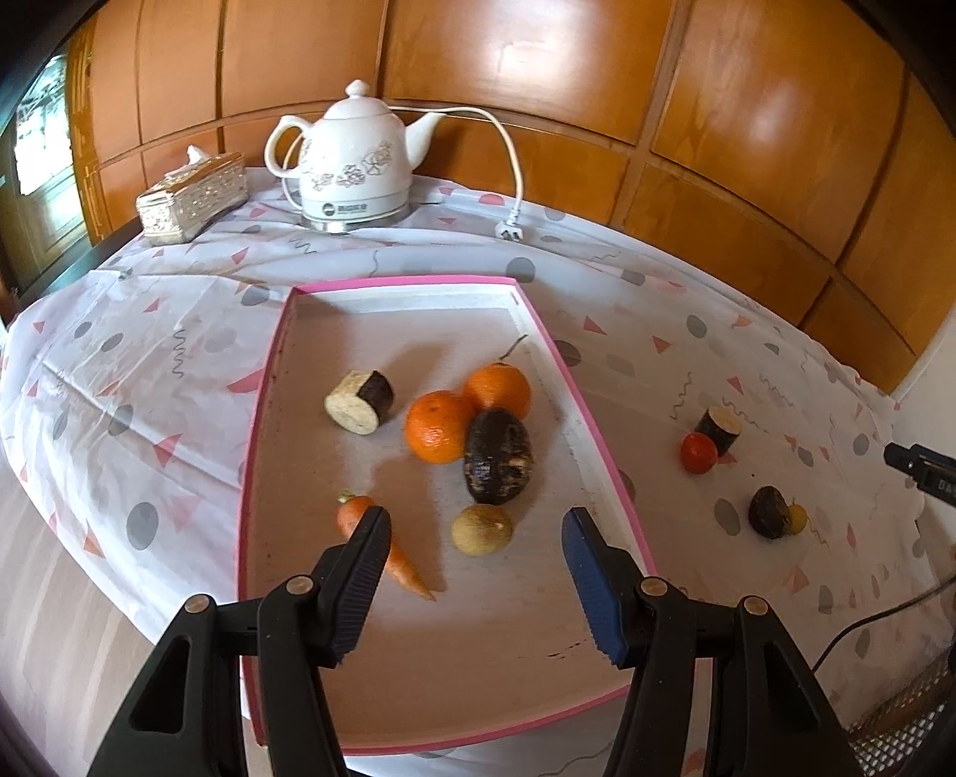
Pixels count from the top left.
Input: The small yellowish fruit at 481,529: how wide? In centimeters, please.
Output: About 2.8 centimeters.
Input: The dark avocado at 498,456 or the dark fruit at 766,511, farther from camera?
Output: Farther: the dark fruit
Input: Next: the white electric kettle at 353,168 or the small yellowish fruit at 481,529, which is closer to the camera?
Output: The small yellowish fruit is the nearer one.
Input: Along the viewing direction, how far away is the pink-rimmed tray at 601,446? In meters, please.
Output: 0.194 meters, roughly.
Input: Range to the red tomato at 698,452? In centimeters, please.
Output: Close to 22.5 centimeters.
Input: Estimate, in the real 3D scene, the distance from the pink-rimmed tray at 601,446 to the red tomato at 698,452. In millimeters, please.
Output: About 94 millimeters, straight-line.
